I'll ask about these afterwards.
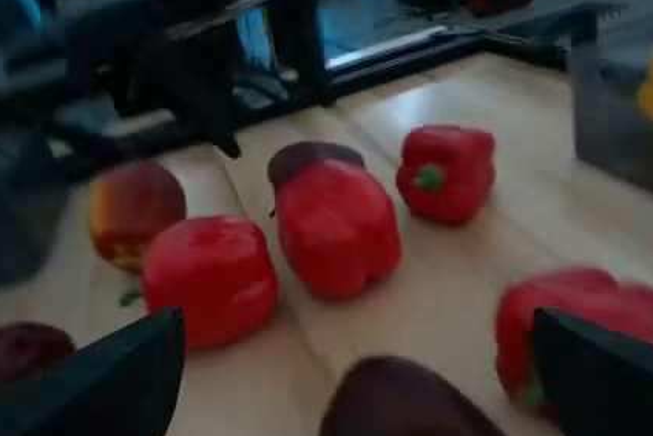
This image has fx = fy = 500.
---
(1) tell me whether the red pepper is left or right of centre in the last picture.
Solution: Right.
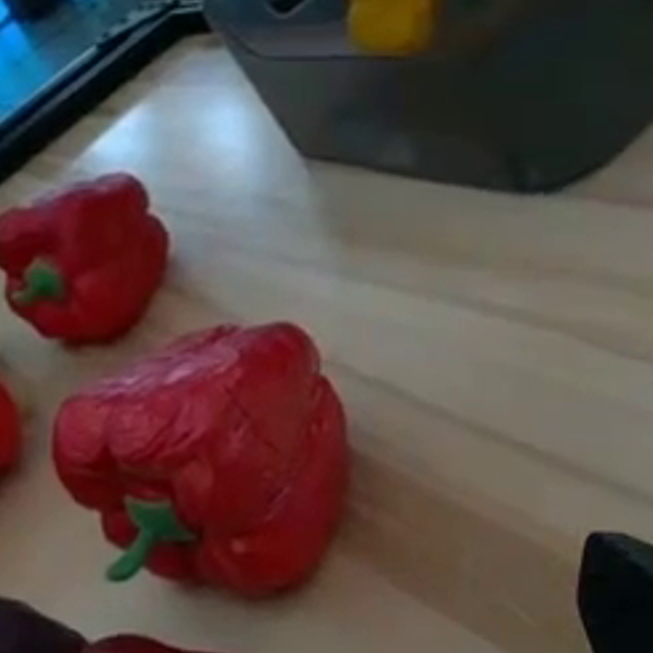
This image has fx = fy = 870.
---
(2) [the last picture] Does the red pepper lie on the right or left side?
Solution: Left.
